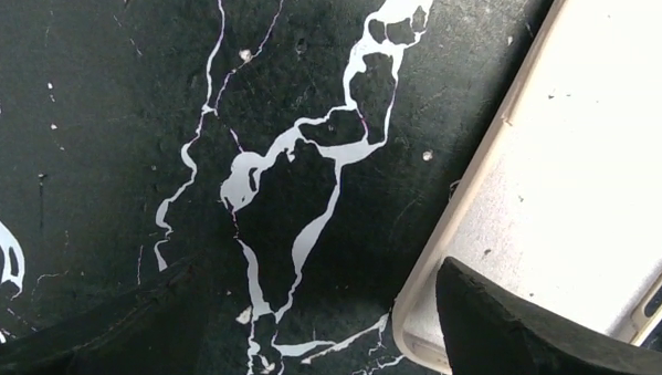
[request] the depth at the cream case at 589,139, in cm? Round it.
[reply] 14
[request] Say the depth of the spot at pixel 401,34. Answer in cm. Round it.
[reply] 14
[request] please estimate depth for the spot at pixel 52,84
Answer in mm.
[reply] 145
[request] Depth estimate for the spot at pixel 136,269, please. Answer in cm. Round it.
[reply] 16
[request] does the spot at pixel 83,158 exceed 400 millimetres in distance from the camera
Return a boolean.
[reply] false
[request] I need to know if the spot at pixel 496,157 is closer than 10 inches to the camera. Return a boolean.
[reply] true
